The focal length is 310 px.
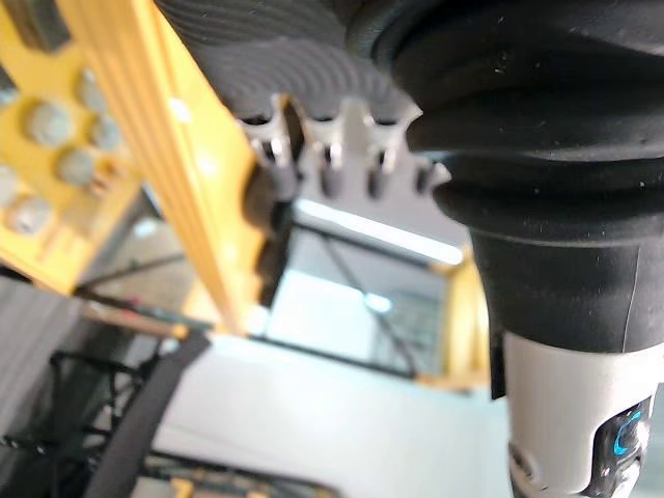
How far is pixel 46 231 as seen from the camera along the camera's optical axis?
769 millimetres

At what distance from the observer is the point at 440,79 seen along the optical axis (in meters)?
0.06

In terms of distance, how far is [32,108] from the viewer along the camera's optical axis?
0.63m

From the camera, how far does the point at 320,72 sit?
0.279ft

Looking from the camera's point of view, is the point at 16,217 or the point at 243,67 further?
the point at 16,217

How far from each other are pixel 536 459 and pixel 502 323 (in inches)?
1.54

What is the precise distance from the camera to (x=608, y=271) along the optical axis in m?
0.06

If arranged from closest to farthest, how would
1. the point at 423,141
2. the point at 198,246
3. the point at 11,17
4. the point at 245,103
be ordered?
the point at 423,141 → the point at 245,103 → the point at 198,246 → the point at 11,17

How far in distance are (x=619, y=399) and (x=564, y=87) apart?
6.6cm

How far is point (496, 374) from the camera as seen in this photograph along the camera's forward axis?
0.09 m

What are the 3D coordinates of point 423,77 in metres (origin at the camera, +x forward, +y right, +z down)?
(0.061, 0.016, -0.034)

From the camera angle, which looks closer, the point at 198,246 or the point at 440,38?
the point at 440,38

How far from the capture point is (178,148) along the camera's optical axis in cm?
22.4

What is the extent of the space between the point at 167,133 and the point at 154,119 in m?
0.01

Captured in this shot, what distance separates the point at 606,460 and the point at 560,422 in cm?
1.5

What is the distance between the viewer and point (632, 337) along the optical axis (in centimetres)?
6.3

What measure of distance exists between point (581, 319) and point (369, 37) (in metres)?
0.07

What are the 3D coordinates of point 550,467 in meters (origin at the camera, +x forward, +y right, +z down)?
(0.081, 0.054, 0.054)

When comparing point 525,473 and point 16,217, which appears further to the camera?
point 16,217

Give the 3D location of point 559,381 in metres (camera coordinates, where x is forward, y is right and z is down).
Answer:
(0.072, 0.049, 0.028)

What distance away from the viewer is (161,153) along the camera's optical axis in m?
0.23

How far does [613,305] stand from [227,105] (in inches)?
4.48

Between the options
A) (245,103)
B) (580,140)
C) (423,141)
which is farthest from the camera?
(245,103)
